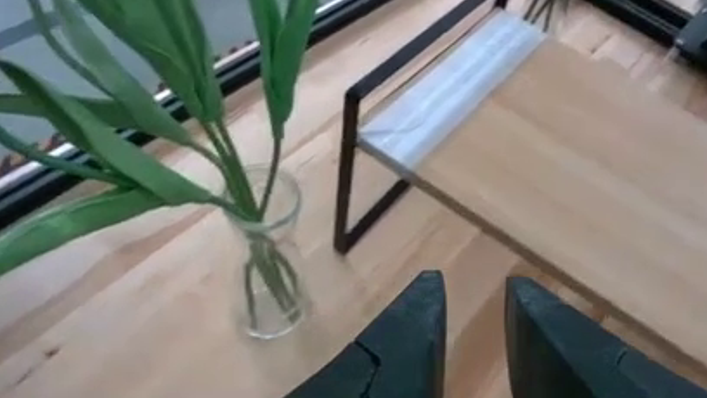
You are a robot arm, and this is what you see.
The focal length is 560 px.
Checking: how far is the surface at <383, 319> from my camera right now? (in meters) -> The surface at <383, 319> sits about 0.083 meters away.
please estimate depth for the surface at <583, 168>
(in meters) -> Looks like 0.358 meters.
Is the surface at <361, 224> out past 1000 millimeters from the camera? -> no
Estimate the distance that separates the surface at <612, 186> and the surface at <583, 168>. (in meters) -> Roughly 0.022 meters.
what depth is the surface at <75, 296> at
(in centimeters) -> The depth is 44.2 centimeters.
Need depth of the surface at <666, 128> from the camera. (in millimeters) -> Roughly 389 millimeters.
